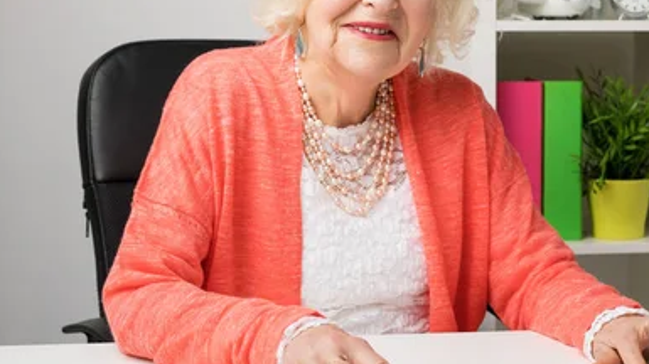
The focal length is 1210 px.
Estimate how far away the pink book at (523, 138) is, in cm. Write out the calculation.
Opposite edges: (539, 80), (539, 207)
Actual size ≈ 26.5 cm
Size in pixels = 207 − 80 = 127 px
Depth = focal length × actual size / size in pixels = 1210 × 26.5 / 127 = 252.5 cm
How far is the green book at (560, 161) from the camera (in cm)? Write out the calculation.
Opposite edges: (565, 80), (565, 240)
Actual size ≈ 33.6 cm
Size in pixels = 240 − 80 = 160 px
Depth = focal length × actual size / size in pixels = 1210 × 33.6 / 160 = 254.1 cm
